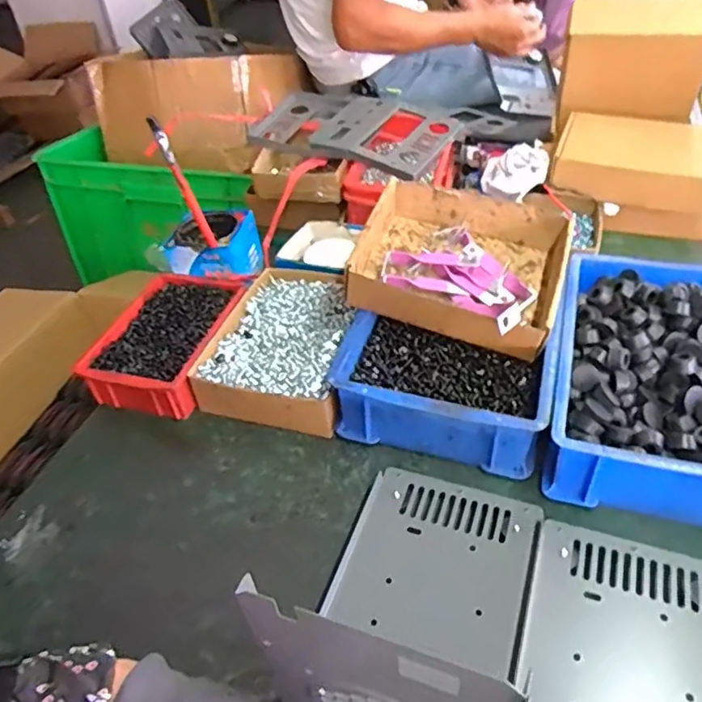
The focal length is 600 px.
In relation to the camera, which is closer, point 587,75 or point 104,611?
point 104,611

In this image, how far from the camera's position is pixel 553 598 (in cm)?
47.9

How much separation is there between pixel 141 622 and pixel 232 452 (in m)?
0.184

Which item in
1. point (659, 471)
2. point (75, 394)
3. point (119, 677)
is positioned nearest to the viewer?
point (119, 677)

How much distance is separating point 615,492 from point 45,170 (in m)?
1.174

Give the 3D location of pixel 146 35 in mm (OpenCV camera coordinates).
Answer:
(-461, -713, 1364)

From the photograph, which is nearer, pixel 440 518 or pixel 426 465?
pixel 440 518

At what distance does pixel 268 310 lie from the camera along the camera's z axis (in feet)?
2.462

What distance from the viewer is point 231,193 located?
3.733 ft

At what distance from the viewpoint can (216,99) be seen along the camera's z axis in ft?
3.938

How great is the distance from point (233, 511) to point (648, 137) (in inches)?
32.10

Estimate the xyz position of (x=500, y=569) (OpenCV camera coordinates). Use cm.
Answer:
(12.4, 18.2, 50.2)

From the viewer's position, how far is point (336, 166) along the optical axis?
2.959 feet

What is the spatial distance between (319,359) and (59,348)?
1.997 ft

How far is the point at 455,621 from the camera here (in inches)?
18.62

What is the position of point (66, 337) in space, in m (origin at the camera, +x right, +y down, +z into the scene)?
(-0.500, -0.023, 1.062)

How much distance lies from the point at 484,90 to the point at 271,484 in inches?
40.96

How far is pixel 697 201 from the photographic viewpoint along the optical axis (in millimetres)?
837

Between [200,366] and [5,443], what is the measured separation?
549mm

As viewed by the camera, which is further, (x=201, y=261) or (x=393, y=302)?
(x=201, y=261)

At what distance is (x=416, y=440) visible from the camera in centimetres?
59.8

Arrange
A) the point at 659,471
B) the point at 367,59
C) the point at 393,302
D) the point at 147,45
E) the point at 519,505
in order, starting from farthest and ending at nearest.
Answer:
the point at 147,45, the point at 367,59, the point at 393,302, the point at 519,505, the point at 659,471

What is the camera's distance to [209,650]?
1.590ft
